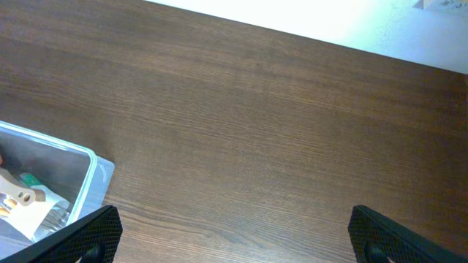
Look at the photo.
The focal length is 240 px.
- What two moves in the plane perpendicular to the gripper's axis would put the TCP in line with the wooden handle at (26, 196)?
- 292 millimeters to the left, 151 millimeters down
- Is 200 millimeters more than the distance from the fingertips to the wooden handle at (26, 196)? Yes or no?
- no
